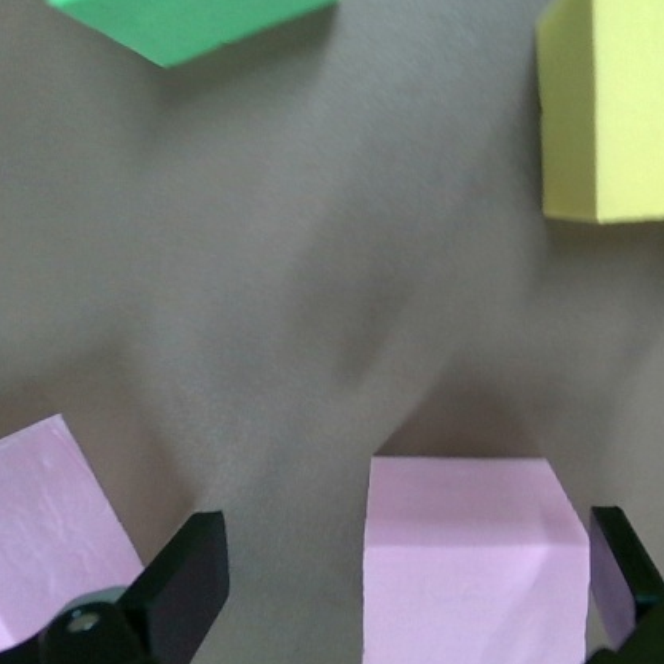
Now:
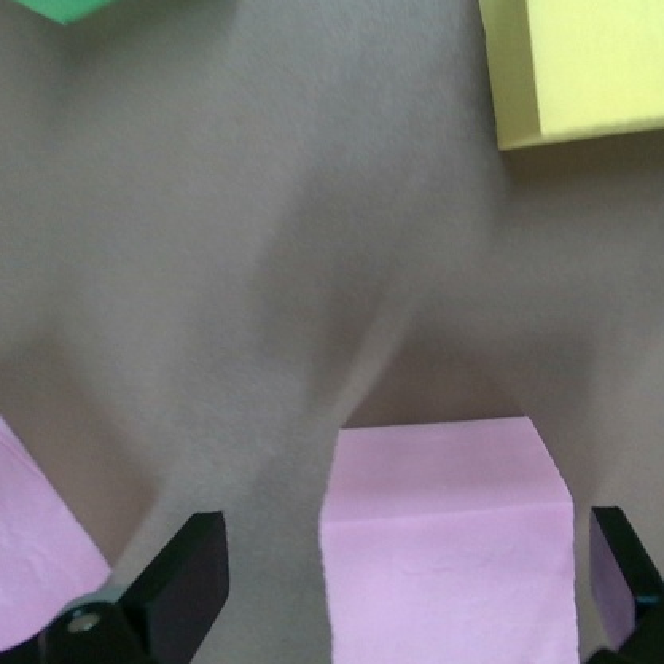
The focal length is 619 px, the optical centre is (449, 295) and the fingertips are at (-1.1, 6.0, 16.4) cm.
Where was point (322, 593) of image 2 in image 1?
[351, 608]
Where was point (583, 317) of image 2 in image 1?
[604, 372]
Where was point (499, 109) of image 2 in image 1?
[548, 180]
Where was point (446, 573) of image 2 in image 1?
[471, 601]
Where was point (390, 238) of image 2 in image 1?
[437, 285]
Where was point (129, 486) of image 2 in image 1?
[171, 491]
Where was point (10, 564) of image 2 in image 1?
[64, 556]
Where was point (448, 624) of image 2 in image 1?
[468, 648]
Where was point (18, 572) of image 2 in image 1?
[70, 564]
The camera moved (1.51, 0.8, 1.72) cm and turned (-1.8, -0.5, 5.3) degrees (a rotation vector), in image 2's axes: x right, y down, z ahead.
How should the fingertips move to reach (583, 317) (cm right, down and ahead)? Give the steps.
Match in image 1: (604, 372)
Lens distortion: small
Corrected for the turn = (604, 372) rotated by (1.8, 0.5, -5.3) degrees = (615, 338)
Parallax in x = 615 - 583 = 32 px
Pixels from centre = 615 - 449 = 166 px
Depth = (focal length * move right - pixels from centre * move ahead) / parallax = (619 * 1.51 - 166 * 1.72) / 32 = (934.69 - 285.52) / 32 = 649.17 / 32 = 20.3 cm
Right of the camera = (x - centre x) * depth / focal length = (583 - 449) * 20.3 / 619 = 4.4 cm
Down from the camera = (y - centre y) * depth / focal length = (317 - 295) * 20.3 / 619 = 0.7 cm
From the fingertips = (right, down, depth) - fingertips = (4.4, 0.7, 20.3) - (-1.1, 6.0, 16.4) = (5.5, -5.3, 3.9) cm
If I closed now, would that point be between the fingertips? no
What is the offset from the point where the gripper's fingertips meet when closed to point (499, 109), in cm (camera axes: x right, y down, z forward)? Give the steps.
Match in image 1: (548, 180)
Lens distortion: small
Corrected for the turn = (548, 180) rotated by (1.8, 0.5, -5.3) degrees = (542, 151)
Parallax in x = 542 - 499 = 43 px
Pixels from centre = 542 - 449 = 93 px
Depth = (focal length * move right - pixels from centre * move ahead) / parallax = (619 * 1.51 - 93 * 1.72) / 43 = (934.69 - 159.96) / 43 = 774.73 / 43 = 18.0 cm
Right of the camera = (x - centre x) * depth / focal length = (499 - 449) * 18.0 / 619 = 1.5 cm
Down from the camera = (y - centre y) * depth / focal length = (109 - 295) * 18.0 / 619 = -5.4 cm
From the fingertips = (right, down, depth) - fingertips = (1.5, -5.4, 18.0) - (-1.1, 6.0, 16.4) = (2.6, -11.4, 1.6) cm
If I closed now, would that point be between the fingertips? no
